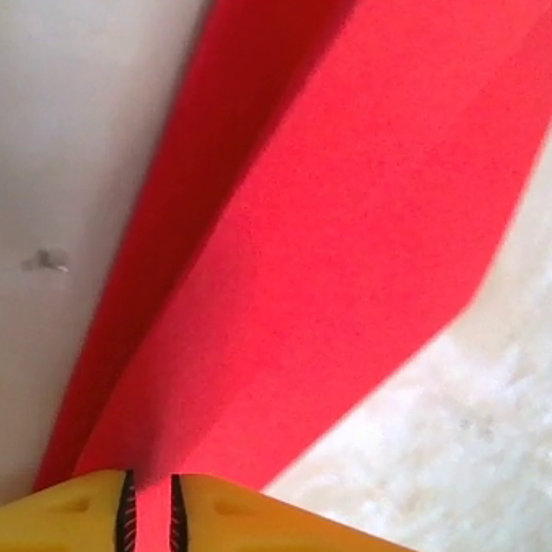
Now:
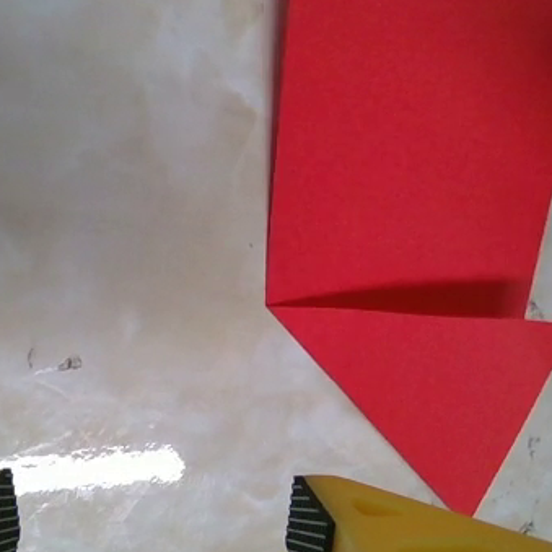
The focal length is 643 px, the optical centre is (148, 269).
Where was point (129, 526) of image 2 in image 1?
hidden
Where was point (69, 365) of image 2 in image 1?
[41, 262]
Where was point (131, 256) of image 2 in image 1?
[163, 56]
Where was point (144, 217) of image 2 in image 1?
out of view
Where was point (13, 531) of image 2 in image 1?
on the gripper
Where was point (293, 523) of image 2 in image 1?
on the gripper
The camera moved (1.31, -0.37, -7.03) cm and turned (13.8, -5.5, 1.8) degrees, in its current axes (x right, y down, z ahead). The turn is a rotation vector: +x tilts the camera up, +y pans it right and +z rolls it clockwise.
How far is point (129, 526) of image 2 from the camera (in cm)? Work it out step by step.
Match in image 1: hidden, so can't triangulate
Estimated depth ~ 16.3 cm
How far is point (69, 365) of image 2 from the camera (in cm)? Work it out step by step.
Match in image 1: (41, 262)
Lens distortion: small
Corrected for the turn = (41, 262) rotated by (-13.8, 5.5, -1.8) degrees = (104, 421)
Disparity in y = 421 - 365 = 56 px
Pixels from centre = 421 - 269 = 152 px
Depth = (focal length * move down - pixels from centre * move ahead) / disparity = (643 * (-0.37) - 152 * (-7.03)) / 56 = (-237.91 - (-1068.56)) / 56 = 830.65 / 56 = 14.8 cm
